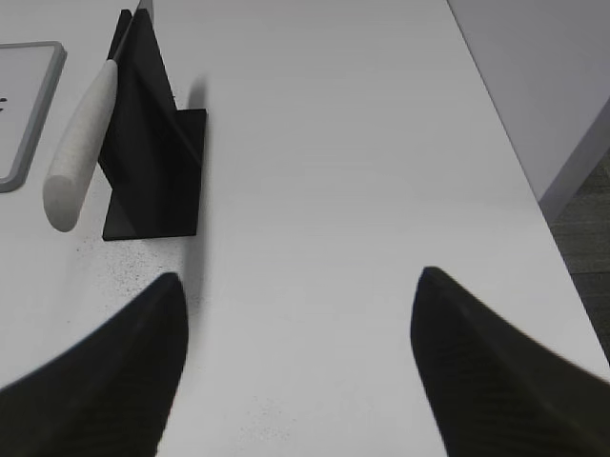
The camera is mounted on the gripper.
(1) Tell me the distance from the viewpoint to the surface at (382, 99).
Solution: about 0.490 m
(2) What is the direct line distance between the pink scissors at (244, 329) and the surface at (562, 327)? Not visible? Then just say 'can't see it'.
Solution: can't see it
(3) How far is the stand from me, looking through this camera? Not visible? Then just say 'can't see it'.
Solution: about 0.380 m
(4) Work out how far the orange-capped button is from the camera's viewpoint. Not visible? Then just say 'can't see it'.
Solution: can't see it
